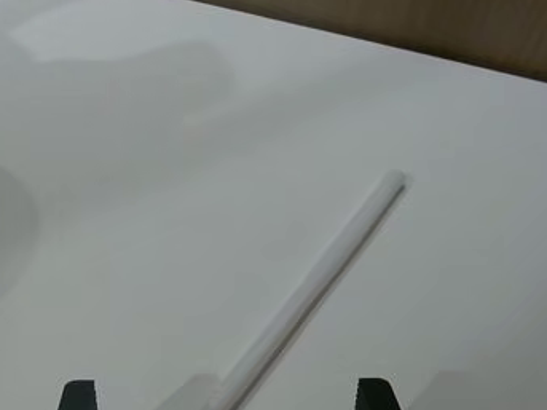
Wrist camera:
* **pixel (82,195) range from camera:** 10 in
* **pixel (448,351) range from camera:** 9 in
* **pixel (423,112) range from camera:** 13 in
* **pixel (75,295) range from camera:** 9 in
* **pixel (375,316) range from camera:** 9 in
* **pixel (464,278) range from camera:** 10 in
